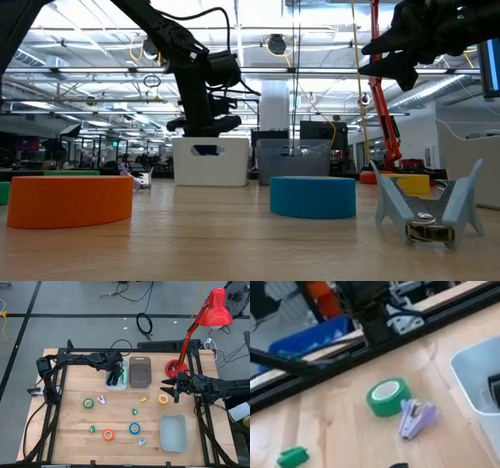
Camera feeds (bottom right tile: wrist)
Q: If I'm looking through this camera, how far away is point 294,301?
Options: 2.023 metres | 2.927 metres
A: 2.927 metres
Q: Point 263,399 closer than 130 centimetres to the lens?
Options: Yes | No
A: Yes
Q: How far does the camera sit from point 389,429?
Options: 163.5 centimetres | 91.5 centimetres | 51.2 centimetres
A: 51.2 centimetres
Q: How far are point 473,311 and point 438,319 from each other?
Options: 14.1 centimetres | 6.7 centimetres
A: 6.7 centimetres
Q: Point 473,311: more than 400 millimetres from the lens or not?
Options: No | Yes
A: Yes
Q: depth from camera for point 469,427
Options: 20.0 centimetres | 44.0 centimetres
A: 44.0 centimetres
